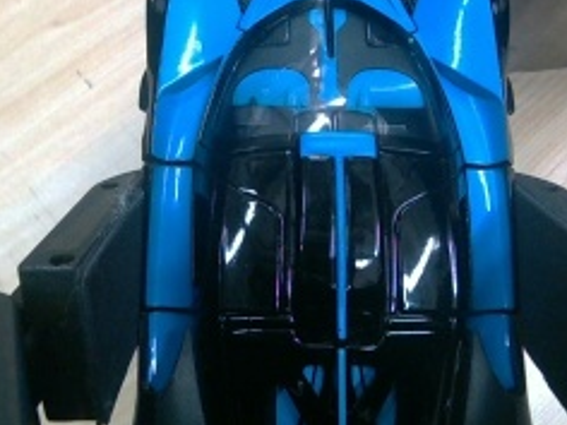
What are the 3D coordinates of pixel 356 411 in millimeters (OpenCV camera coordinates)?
(10, 28, 75)

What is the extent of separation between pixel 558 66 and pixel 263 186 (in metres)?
0.21

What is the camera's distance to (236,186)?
78mm

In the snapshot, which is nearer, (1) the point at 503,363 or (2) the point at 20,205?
(1) the point at 503,363

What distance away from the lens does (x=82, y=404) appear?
71 mm

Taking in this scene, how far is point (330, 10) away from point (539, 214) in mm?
45

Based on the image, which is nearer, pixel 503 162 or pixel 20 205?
pixel 503 162

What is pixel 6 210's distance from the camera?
0.771ft

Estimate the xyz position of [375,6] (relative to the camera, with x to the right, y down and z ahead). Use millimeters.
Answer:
(15, -33, 82)

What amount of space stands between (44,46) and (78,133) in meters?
0.05

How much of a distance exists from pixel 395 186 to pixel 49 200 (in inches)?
7.86

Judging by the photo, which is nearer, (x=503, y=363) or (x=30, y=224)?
(x=503, y=363)

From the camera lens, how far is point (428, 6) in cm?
8.4

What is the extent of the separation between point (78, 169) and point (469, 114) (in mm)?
199

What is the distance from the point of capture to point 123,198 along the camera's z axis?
3.22 inches

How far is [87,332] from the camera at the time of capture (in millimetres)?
67

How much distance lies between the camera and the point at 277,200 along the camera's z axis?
7.7 cm

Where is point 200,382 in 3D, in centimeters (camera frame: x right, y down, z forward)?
(-1.2, 2.5, 7.7)

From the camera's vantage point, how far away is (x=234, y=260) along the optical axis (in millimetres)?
77

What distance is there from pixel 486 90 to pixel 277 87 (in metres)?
0.03

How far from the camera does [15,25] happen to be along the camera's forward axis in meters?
0.25
